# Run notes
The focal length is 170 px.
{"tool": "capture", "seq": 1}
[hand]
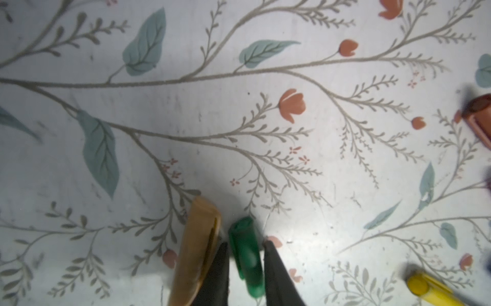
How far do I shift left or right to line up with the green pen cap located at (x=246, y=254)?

0.1 cm to the right

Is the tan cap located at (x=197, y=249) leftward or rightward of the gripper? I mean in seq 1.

left

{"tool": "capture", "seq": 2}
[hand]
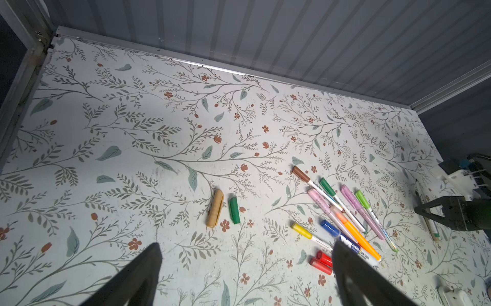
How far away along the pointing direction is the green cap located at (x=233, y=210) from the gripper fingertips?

~15.9 cm

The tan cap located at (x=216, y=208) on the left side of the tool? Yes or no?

yes

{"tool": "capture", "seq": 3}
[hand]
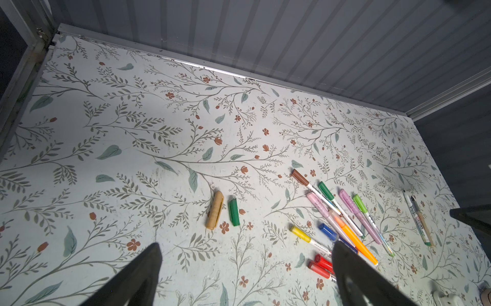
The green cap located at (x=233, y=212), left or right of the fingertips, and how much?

1.8 cm to the left

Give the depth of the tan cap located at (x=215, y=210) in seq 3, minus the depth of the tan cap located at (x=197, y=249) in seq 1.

19.5 cm

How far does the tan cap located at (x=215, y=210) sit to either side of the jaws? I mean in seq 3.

4.7 cm to the left

